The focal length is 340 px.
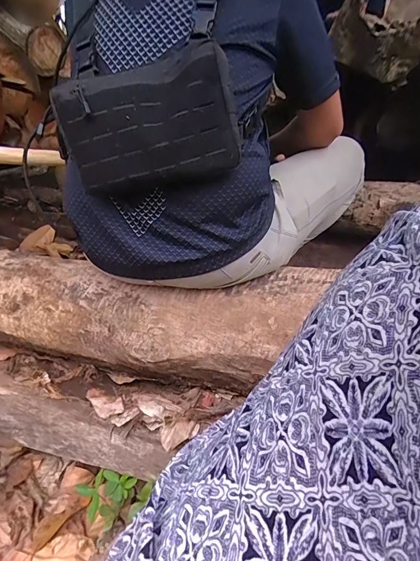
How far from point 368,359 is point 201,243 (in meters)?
0.45

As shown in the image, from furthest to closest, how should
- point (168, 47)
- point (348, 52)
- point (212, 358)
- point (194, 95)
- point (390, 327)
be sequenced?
point (348, 52) > point (212, 358) > point (168, 47) > point (194, 95) > point (390, 327)

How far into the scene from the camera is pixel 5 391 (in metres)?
0.71

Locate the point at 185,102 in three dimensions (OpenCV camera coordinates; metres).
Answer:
(-0.032, -0.230, 0.441)

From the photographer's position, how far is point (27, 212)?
1.23 meters

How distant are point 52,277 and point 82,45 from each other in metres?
0.44

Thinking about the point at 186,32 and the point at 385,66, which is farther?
the point at 385,66

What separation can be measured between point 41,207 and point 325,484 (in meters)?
1.37

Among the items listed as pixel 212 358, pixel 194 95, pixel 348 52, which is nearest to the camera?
pixel 194 95

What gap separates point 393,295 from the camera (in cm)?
12.1

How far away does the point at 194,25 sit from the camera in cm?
47.2

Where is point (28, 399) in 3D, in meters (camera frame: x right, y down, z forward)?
(-0.365, 0.239, 0.694)

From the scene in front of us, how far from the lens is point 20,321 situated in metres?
0.74

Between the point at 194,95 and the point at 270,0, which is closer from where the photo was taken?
the point at 194,95

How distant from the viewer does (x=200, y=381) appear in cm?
65.6

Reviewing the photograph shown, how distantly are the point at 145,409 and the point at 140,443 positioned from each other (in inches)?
2.75

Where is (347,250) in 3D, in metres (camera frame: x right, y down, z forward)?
(0.483, -0.105, 1.201)

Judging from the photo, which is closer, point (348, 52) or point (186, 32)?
point (186, 32)

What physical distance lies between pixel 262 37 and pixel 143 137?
9.89 inches

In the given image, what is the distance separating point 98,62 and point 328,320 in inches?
21.63

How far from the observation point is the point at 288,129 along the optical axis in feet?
2.67

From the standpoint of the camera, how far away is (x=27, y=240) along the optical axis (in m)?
1.18

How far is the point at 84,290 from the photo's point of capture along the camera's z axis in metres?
0.72
